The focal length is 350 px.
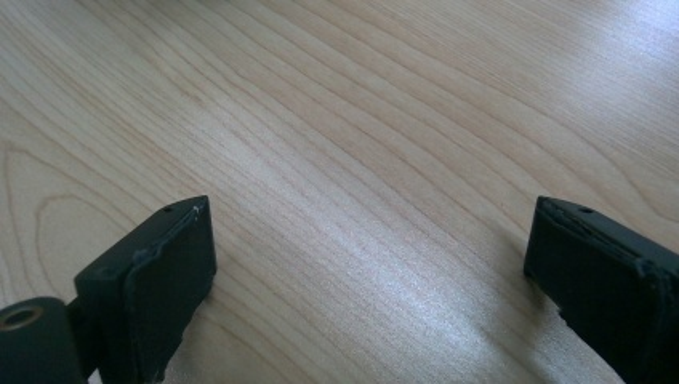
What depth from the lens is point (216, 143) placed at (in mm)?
120

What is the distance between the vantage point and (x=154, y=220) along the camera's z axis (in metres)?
0.072

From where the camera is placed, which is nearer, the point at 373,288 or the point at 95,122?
the point at 373,288

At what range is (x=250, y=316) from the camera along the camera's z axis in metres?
0.094

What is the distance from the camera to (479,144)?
0.390 feet

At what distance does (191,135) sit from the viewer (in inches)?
4.77

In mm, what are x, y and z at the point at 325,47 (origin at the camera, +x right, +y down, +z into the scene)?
(-5, -59, 141)

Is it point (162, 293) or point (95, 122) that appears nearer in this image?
point (162, 293)

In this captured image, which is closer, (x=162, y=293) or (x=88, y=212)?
(x=162, y=293)

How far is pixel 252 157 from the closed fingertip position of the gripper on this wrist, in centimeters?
4.2

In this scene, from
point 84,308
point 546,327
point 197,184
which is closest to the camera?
point 84,308

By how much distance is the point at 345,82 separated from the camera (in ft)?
0.433

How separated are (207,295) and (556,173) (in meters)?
0.114

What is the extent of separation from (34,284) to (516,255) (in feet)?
0.453

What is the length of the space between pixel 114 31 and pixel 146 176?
7.8cm

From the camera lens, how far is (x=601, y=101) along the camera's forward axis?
0.127 m

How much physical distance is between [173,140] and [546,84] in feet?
0.455

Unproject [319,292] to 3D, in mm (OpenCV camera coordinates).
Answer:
(-5, 28, 97)

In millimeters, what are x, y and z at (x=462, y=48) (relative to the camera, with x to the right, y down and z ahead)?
(50, -58, 140)

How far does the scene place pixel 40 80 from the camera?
0.134m

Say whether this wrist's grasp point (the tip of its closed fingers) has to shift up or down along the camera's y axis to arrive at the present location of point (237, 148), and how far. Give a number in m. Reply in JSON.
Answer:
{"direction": "up", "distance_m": 0.021}

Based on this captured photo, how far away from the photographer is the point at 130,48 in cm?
14.2

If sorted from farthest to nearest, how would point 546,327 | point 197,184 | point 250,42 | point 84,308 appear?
1. point 250,42
2. point 197,184
3. point 546,327
4. point 84,308

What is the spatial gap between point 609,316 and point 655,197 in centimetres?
7.0

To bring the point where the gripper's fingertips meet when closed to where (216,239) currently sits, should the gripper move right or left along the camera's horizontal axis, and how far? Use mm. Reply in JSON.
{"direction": "left", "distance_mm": 45}

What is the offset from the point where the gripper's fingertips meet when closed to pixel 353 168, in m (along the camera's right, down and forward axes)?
(-0.004, -0.014, 0.002)

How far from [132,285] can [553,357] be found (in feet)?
0.321
